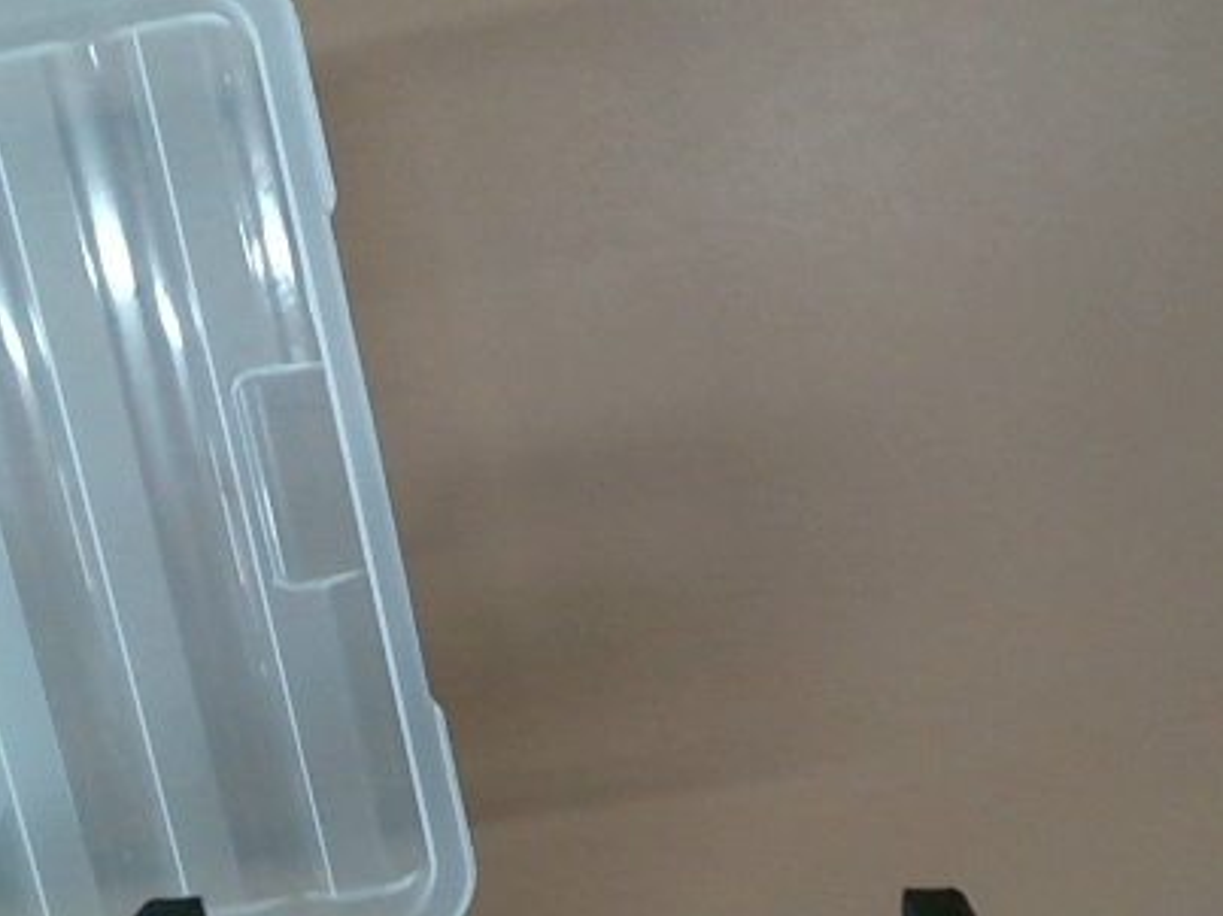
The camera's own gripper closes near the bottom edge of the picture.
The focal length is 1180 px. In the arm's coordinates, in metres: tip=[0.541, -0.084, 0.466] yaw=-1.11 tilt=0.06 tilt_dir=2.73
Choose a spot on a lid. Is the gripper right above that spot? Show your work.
Lid: pixel (37, 647)
Going straight down, the gripper lands at: (646, 465)
Offset right in the image ≈ -0.262 m
Offset up in the image ≈ -0.061 m
Image right, in the arm's axes = (cos(yaw), sin(yaw)) = (cos(-1.11), sin(-1.11)) = (0.445, -0.896)
Image up, in the arm's axes = (-sin(yaw), cos(yaw)) = (0.896, 0.445)
Move = offset right · image right + offset up · image up = -0.262 · (0.445, -0.896) + (-0.061) · (0.896, 0.445) = (-0.171, 0.208) m
Target = tip + move = (0.541, -0.084) + (-0.171, 0.208) = (0.370, 0.124) m
Length of the move = √((-0.171)² + 0.208²) = 0.269 m
Lined up (within 0.02 m)? 0.269 ≥ 0.02, so no
